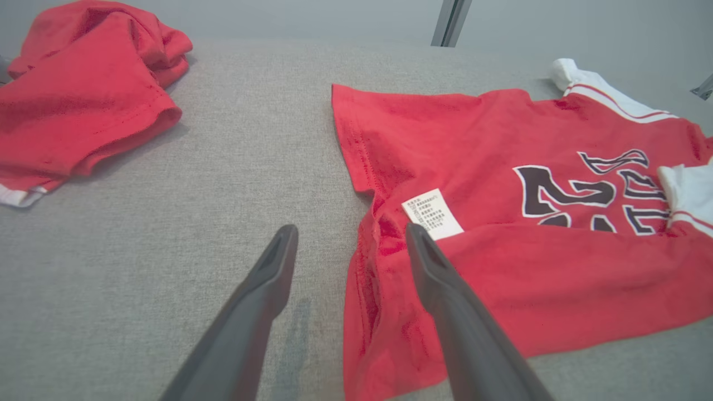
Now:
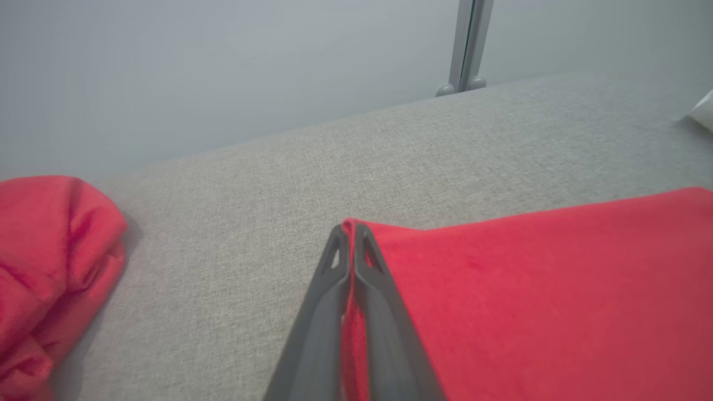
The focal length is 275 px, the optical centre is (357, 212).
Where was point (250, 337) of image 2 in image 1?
[266, 101]
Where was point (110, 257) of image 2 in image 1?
[182, 59]
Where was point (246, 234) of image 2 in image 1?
[266, 69]
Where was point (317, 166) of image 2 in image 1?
[315, 52]
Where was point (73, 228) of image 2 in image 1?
[163, 36]
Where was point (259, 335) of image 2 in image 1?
[271, 101]
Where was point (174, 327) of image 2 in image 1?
[223, 93]
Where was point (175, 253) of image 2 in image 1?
[221, 69]
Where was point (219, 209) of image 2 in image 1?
[248, 57]
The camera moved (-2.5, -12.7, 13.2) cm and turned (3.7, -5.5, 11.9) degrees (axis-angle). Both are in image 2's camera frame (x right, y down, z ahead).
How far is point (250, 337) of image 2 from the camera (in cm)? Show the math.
In image 1: (266, 101)
Lens distortion: small
With the camera's turn undone = (266, 101) rotated by (-3.7, 5.5, -11.9) degrees = (278, 141)
Shift in y = 141 - 337 = -196 px
Pixels from centre = 141 - 212 = -71 px
Depth = (focal length × move down - pixels from centre × move ahead) / shift = (275 × (-12.7) - (-71) × 13.2) / (-196) = (-3492.5 - (-937.2)) / (-196) = -2555.3 / (-196) = 13.0 cm
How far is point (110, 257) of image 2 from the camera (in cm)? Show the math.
In image 1: (182, 59)
Lens distortion: too large to triangulate
Estimated depth ≈ 16.0 cm
